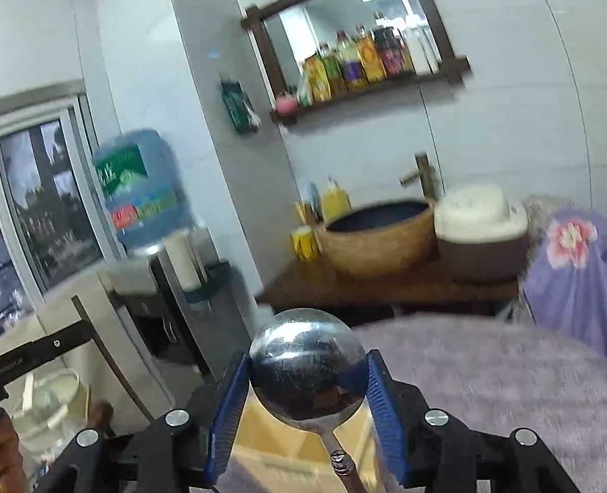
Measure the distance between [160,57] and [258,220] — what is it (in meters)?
0.717

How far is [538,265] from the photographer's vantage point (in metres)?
0.578

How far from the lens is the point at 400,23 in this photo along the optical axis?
0.820 m

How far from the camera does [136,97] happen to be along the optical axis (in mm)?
1010

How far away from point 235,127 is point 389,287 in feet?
2.400

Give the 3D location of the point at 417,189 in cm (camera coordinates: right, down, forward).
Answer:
(41.4, -21.6, 108.9)

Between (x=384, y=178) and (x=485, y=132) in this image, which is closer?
(x=485, y=132)

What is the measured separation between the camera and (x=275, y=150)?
1.216 m

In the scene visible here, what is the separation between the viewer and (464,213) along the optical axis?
0.612 meters

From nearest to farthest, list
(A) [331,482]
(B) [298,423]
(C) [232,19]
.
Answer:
(B) [298,423] → (A) [331,482] → (C) [232,19]

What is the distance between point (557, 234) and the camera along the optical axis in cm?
55.4

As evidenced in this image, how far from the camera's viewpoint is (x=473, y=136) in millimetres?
924

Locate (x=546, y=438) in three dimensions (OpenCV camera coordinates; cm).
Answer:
(31.1, 23.2, 25.0)

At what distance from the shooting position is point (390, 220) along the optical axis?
1.049 m

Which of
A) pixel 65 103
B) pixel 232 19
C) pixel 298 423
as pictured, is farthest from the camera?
pixel 232 19

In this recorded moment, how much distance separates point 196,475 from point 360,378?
0.227 ft

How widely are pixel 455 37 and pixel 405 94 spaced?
296 millimetres

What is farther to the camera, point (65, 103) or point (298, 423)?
point (65, 103)

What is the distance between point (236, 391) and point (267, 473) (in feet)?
0.779

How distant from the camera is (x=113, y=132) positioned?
1098 millimetres

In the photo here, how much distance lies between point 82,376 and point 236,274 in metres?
0.705

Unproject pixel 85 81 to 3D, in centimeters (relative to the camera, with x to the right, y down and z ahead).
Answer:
(-91.5, -73.1, 95.7)
